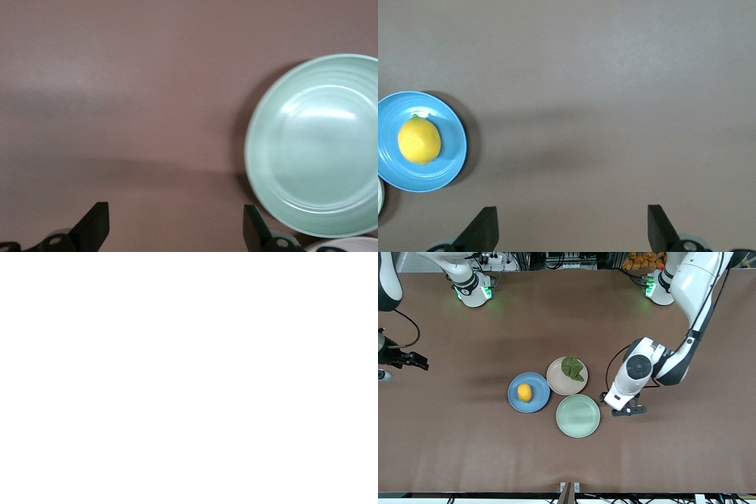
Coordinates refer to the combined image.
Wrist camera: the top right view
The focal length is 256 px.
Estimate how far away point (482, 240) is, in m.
0.126
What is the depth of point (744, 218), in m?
0.513
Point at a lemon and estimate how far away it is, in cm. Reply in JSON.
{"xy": [419, 141], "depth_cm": 44.5}
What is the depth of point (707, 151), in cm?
49.5
